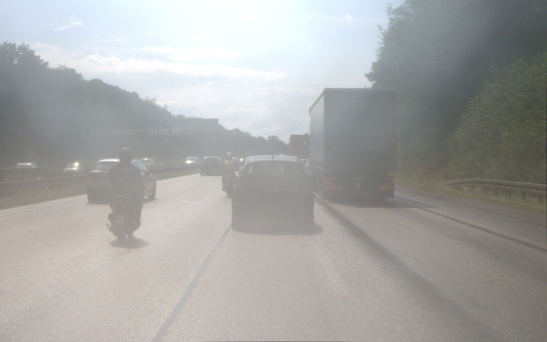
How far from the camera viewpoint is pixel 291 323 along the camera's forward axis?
29.9 ft

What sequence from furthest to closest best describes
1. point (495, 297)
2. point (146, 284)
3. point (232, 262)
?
1. point (232, 262)
2. point (146, 284)
3. point (495, 297)

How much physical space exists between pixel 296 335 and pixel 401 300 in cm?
222

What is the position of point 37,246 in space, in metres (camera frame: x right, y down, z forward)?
(-3.93, 1.31, 16.38)

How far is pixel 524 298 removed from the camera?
10883 millimetres

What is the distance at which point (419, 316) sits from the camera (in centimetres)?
936

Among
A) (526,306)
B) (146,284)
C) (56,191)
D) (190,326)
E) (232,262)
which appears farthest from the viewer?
(56,191)

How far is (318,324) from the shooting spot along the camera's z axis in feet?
29.5

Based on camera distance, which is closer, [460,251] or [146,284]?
[146,284]

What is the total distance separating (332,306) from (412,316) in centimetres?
101

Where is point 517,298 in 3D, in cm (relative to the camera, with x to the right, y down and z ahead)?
(270, 143, 1072)

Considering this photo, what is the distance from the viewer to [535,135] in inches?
1613

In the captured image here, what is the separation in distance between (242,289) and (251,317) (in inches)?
72.1

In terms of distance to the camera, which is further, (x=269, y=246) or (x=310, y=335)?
(x=269, y=246)

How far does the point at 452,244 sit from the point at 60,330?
10215mm

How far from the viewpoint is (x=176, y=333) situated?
8.54 meters

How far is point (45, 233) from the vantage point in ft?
62.9

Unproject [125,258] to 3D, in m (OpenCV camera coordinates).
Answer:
(-2.18, 1.34, 14.55)

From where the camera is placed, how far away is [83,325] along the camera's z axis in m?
8.69

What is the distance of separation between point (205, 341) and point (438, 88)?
63.2 m

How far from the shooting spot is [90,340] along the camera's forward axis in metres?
8.02

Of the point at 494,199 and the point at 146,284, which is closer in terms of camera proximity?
the point at 146,284

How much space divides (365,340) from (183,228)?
12661 millimetres
